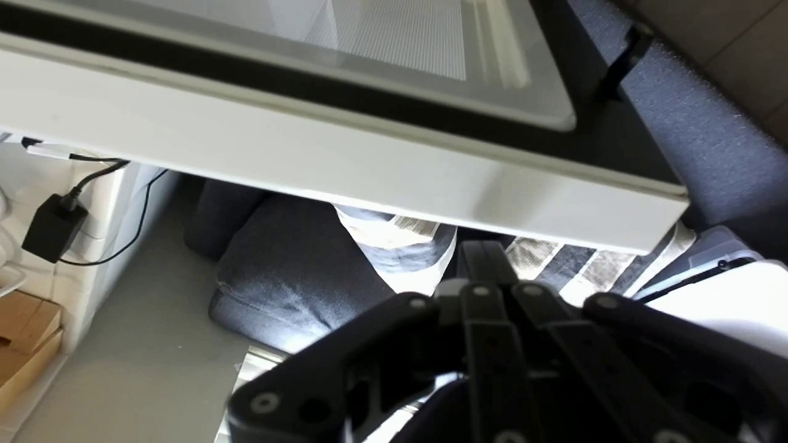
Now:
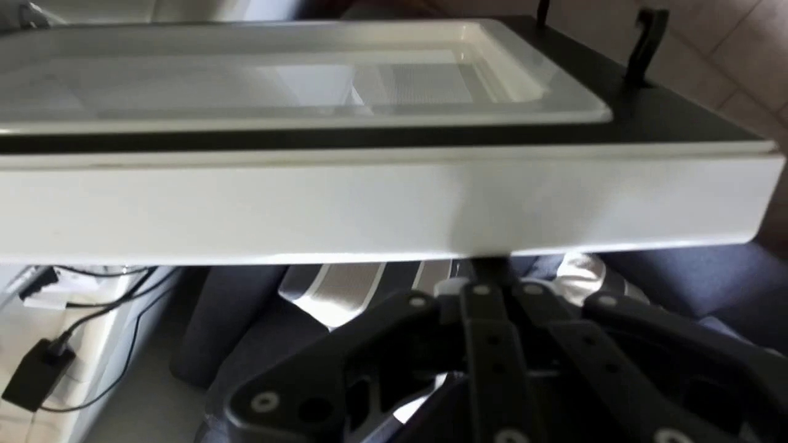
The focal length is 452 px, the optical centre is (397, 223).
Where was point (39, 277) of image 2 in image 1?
hidden
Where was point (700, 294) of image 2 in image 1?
[716, 202]
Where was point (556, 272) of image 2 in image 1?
hidden
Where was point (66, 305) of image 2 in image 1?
[72, 157]
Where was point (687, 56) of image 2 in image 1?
out of view
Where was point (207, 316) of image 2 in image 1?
[217, 190]
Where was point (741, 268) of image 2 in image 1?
[765, 178]
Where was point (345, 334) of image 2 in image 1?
on the gripper
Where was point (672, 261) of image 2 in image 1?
[694, 167]
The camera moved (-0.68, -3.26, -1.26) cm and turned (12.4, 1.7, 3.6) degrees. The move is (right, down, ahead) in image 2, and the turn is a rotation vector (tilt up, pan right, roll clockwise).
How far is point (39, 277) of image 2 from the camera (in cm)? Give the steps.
Same point in image 1: hidden, so can't triangulate
Depth by eye ≈ 48.0 cm
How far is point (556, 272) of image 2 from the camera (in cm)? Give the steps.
Same point in image 1: hidden, so can't triangulate
Depth by eye ≈ 98.9 cm
